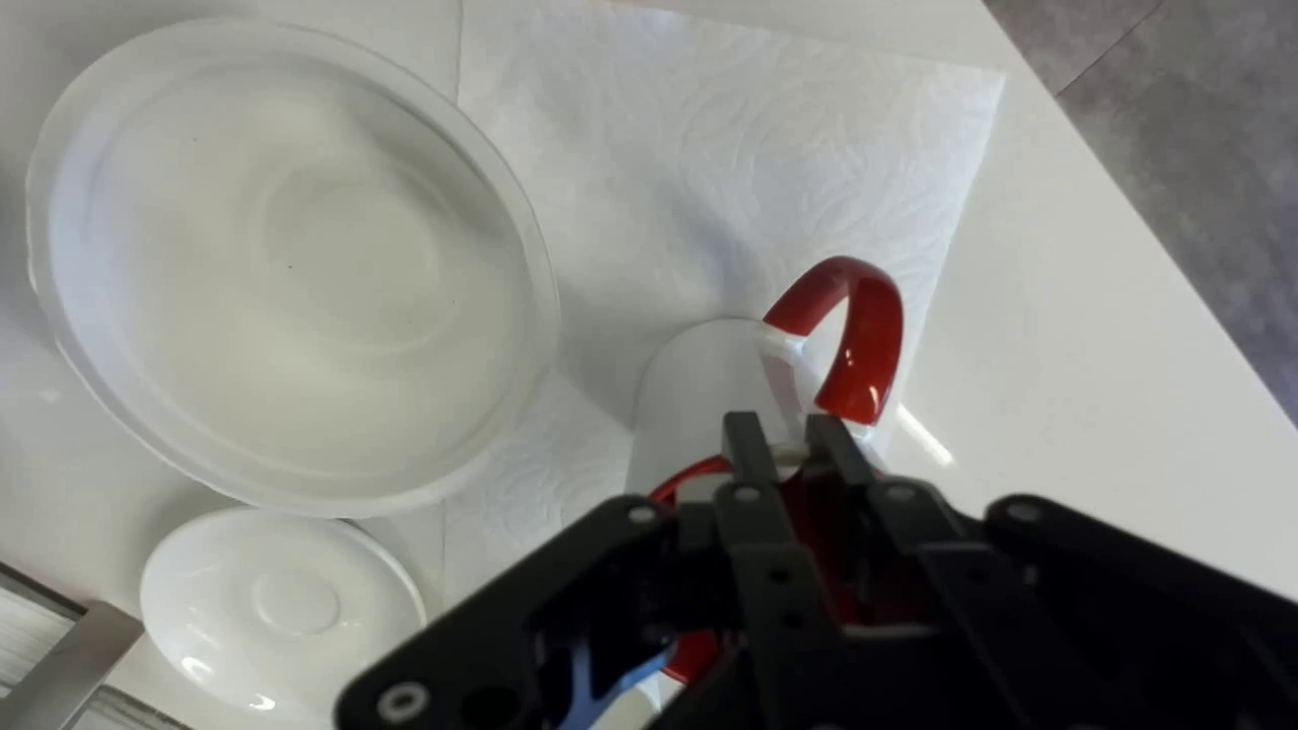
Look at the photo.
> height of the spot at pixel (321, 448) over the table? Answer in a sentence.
The spot at pixel (321, 448) is 3.4cm above the table.
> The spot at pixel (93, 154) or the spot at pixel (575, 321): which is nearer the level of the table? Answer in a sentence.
Of the spot at pixel (93, 154) and the spot at pixel (575, 321), the spot at pixel (575, 321) is lower.
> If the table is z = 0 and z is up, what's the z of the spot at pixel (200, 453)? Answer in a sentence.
The spot at pixel (200, 453) is 5.3cm above the table.
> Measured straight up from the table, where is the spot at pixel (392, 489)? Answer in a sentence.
Relative to the table, the height of the spot at pixel (392, 489) is 5.0cm.
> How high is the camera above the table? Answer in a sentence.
The camera is 26.6cm above the table.
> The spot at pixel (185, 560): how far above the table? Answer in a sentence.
The spot at pixel (185, 560) is 1.8cm above the table.
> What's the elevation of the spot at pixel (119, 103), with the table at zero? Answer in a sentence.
The spot at pixel (119, 103) is 5.2cm above the table.
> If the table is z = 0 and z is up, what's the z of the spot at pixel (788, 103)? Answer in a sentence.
The spot at pixel (788, 103) is 0.0cm above the table.
